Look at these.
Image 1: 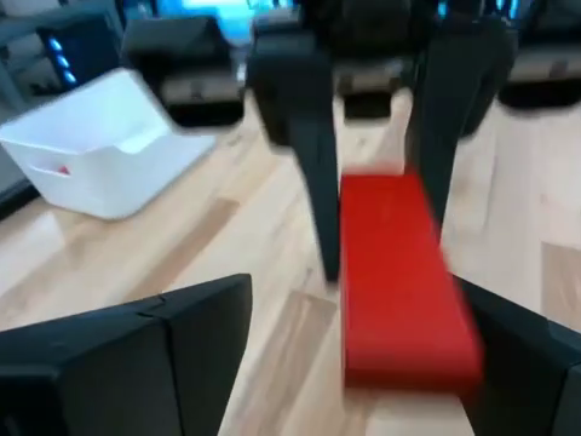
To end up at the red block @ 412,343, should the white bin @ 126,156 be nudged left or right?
Right

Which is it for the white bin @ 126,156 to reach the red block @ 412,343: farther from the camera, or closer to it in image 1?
Closer

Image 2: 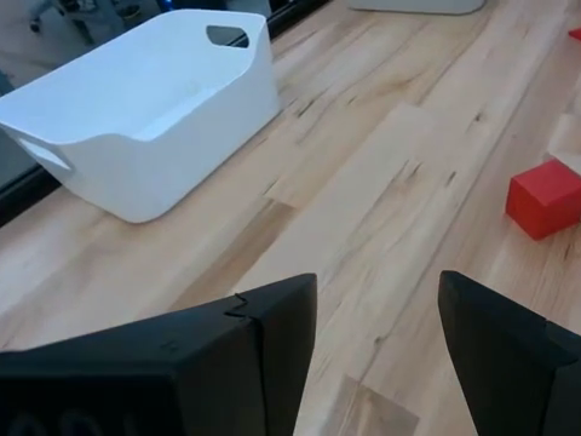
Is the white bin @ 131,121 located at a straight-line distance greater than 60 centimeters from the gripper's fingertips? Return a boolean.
False

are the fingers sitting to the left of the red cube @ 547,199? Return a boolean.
True

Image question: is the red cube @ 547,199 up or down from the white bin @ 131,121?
Down

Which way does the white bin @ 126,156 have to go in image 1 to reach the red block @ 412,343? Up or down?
Down

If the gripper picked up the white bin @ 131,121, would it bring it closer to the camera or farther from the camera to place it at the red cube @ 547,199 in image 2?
Closer

